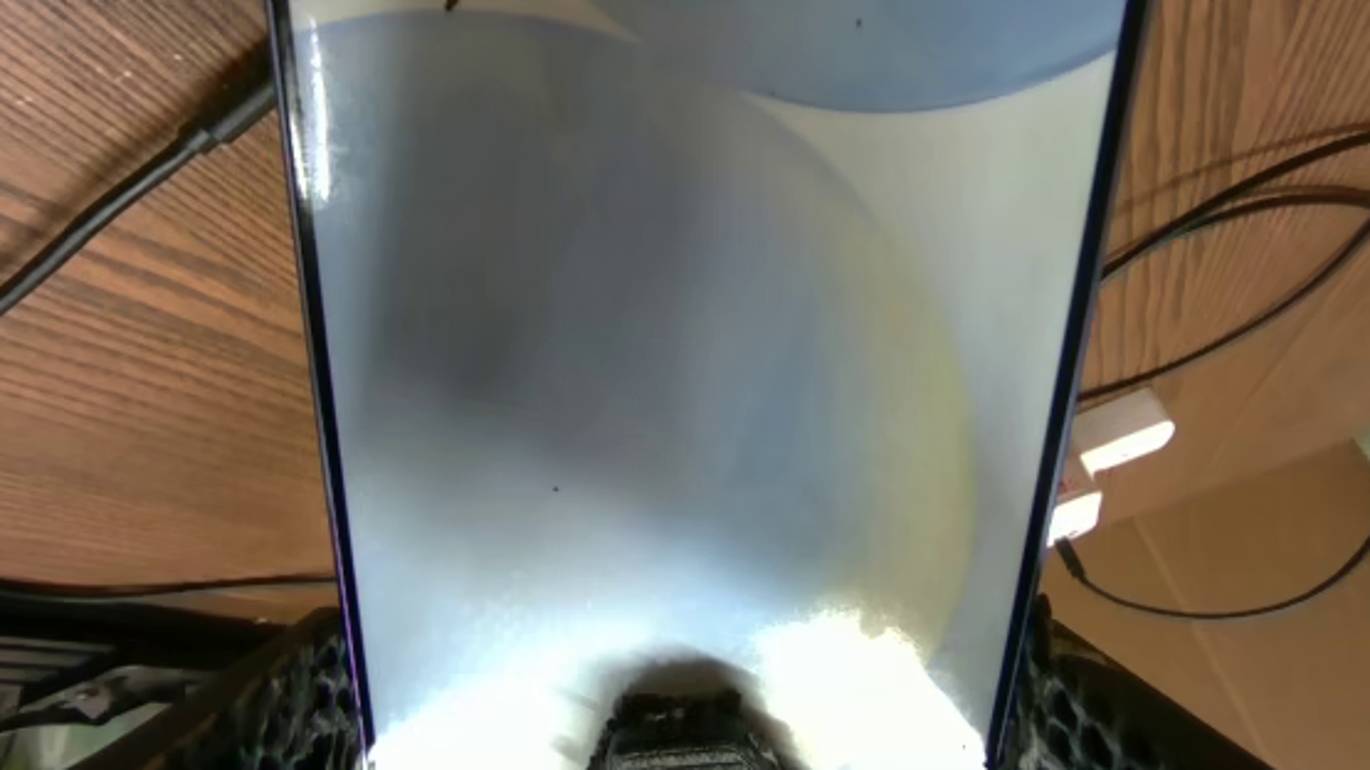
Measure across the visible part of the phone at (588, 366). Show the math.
True span ~ 7.4 cm
Edge pixels: (312, 366), (1077, 366)
Span in the image = 1077 - 312 = 765 px
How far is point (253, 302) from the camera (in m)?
0.21
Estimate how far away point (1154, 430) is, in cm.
46.5
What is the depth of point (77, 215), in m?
0.17
